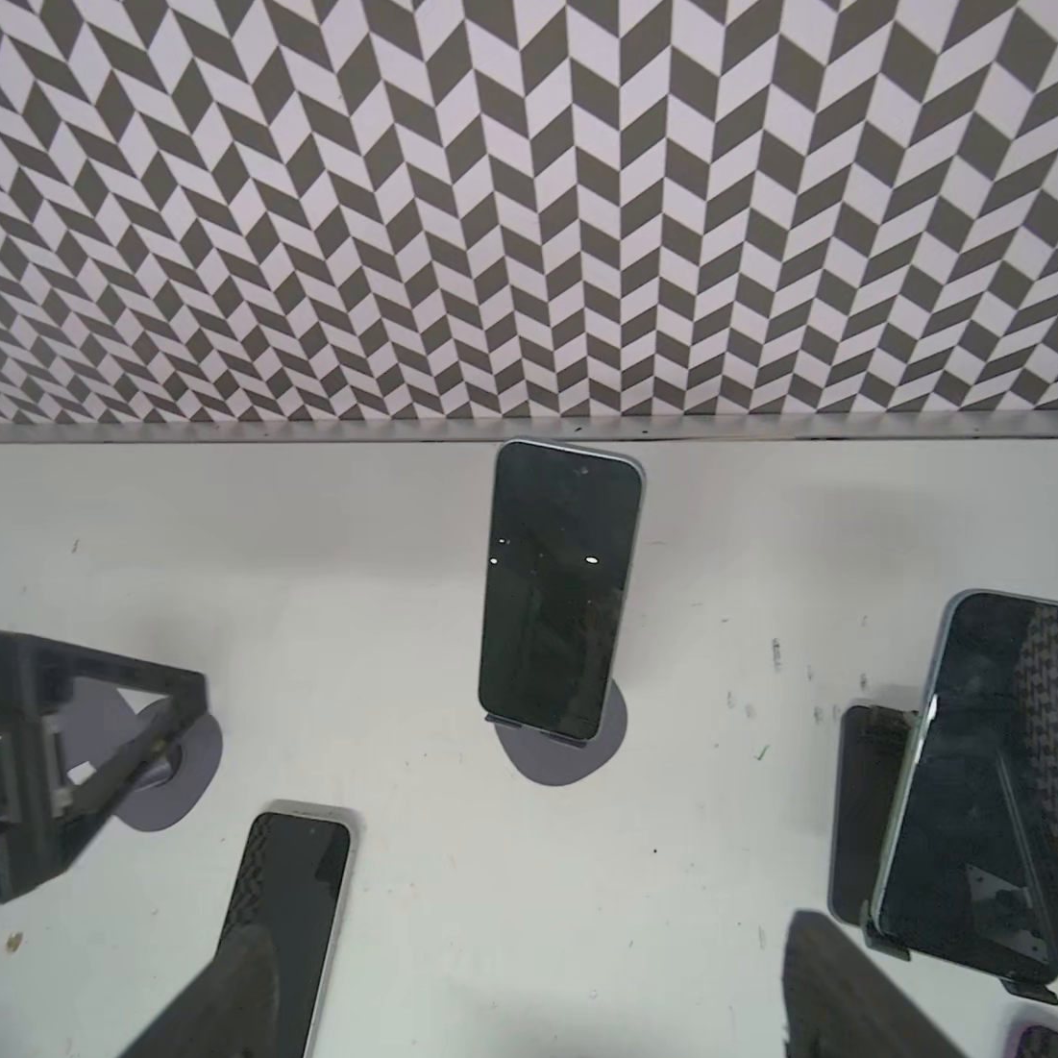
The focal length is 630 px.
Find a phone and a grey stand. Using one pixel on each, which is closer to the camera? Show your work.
Phone: at (567, 494), depth ≈ 29.4 cm
Grey stand: at (553, 763), depth ≈ 40.3 cm
Depths: 29.4 < 40.3
Closer: phone
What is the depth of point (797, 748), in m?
0.388
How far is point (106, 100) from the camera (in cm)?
36.3
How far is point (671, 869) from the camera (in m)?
0.369
